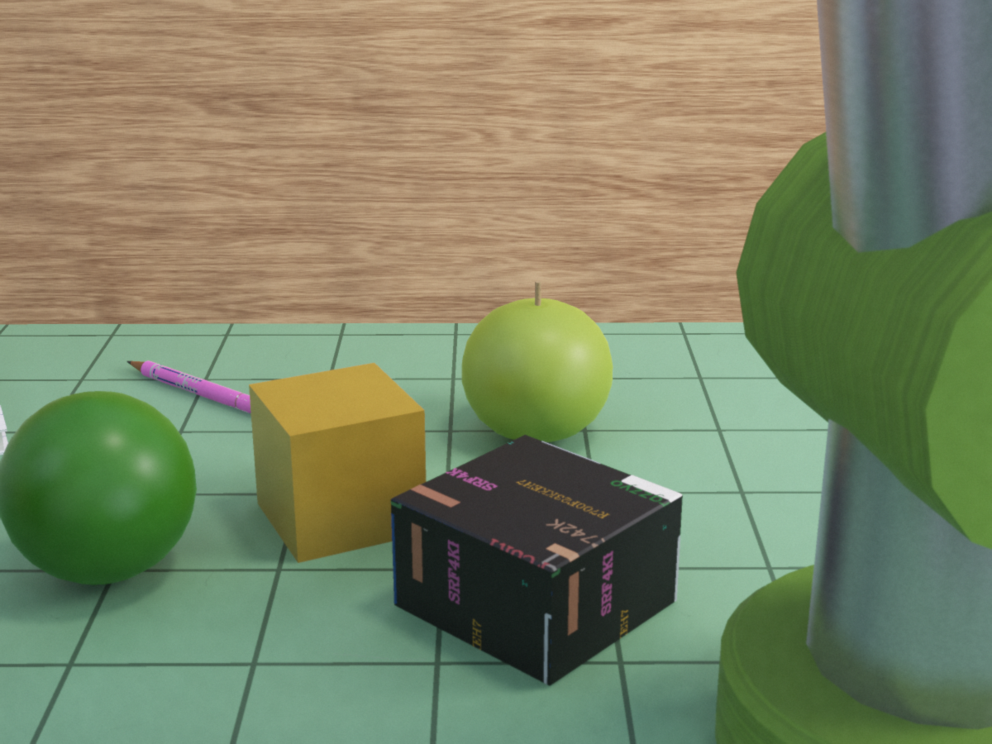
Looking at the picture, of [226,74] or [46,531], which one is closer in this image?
[46,531]

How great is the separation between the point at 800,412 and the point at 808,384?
276mm

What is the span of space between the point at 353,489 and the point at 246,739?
116 millimetres

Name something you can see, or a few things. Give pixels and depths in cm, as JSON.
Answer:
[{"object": "box", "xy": [536, 555], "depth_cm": 42.6}]

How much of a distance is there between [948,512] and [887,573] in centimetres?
4.4

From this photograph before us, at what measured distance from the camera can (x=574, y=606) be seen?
1.418 feet

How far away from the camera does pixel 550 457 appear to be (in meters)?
0.488

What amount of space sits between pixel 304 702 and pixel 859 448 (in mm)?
187

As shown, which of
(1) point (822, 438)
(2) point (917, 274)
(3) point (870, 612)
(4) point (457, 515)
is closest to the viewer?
(2) point (917, 274)

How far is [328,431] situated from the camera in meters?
0.491

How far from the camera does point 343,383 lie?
528mm

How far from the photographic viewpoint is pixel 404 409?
506mm

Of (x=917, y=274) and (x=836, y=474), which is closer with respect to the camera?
(x=917, y=274)

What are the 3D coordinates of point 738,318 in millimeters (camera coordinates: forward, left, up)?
(1051, -182, 40)

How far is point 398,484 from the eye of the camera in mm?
511

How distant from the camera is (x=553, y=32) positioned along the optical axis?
3.179ft

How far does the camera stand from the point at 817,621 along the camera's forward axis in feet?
1.255

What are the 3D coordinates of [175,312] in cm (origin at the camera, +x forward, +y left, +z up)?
(104.6, 23.9, 4.4)
